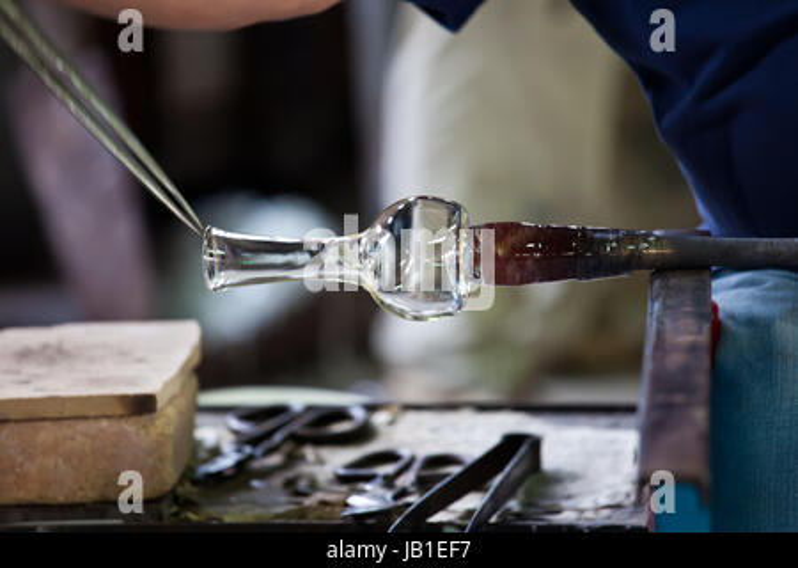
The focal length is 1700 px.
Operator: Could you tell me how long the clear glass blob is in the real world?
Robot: Lengthwise, the clear glass blob comes in at around 165 mm.
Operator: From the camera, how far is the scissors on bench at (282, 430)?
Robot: In this image, the depth of the scissors on bench at (282, 430) is roughly 1349 mm.
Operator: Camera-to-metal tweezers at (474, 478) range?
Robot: The range from the camera to the metal tweezers at (474, 478) is 1192 mm.
